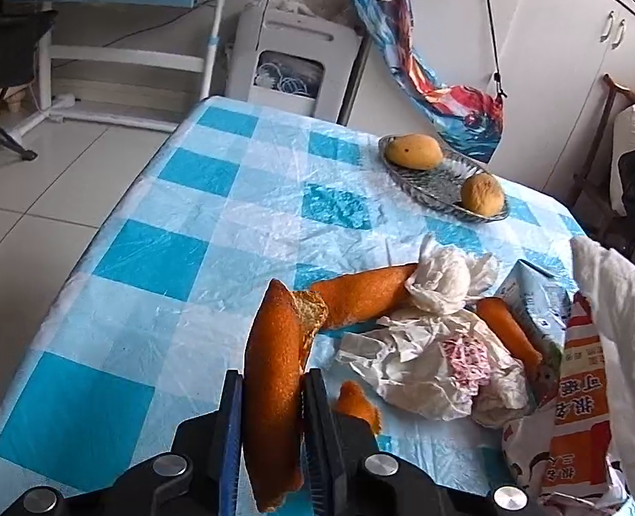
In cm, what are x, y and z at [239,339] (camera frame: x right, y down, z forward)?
(-3.8, 3.9, 20.2)

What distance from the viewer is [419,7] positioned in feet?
3.408

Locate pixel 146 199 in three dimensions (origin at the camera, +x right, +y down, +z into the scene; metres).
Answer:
(-0.113, -0.040, 0.266)

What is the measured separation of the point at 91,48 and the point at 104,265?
1.259 meters

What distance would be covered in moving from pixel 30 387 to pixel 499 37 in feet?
4.453

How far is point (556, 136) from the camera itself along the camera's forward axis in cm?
127.3

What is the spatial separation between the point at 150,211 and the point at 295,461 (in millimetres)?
204

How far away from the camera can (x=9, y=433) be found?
0.402 feet

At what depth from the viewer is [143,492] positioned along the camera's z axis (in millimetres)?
64

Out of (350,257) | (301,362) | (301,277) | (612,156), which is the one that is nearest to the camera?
(301,362)

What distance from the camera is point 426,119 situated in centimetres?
125.9

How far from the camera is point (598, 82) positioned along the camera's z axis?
1140 mm

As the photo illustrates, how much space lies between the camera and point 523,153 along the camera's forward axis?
131.5 centimetres

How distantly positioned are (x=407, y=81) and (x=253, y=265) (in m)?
1.054

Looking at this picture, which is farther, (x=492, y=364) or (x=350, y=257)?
(x=350, y=257)

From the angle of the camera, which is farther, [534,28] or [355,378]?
[534,28]

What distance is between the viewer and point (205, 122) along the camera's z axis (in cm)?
38.4

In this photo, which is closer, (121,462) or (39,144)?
(121,462)

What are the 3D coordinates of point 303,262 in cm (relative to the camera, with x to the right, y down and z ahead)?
(-0.9, 0.3, 26.5)

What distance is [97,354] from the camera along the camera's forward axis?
0.167 meters

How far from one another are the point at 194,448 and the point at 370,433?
1.56 inches

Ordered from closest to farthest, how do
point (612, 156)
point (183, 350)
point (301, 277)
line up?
1. point (183, 350)
2. point (301, 277)
3. point (612, 156)

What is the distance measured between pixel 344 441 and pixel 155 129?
1391mm
